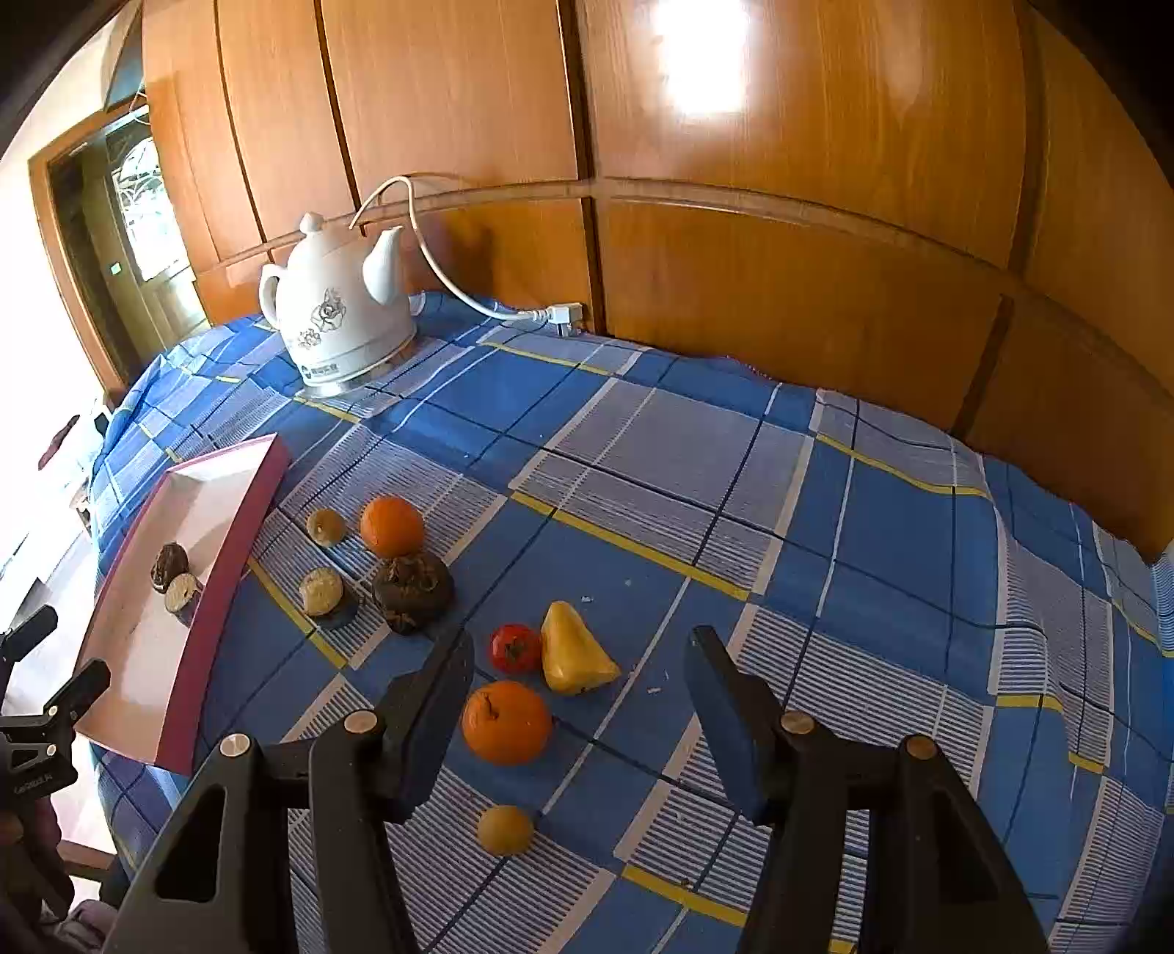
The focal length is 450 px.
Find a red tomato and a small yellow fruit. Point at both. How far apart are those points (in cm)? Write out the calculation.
Red tomato: pixel (515, 647), depth ~ 20.6 cm
Small yellow fruit: pixel (503, 829), depth ~ 15.1 cm
Offset across the image ~ 6.7 cm
Depth offset = 20.6 - 15.1 = 5.5 cm
Total distance = sqrt(offset across the image**2 + depth offset**2) = sqrt(6.7**2 + 5.5**2) = 8.7 cm
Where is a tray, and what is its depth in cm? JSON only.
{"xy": [210, 501], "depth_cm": 33.3}
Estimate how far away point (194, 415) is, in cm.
49.0
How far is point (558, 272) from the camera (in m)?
0.44
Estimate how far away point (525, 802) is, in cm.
17.5
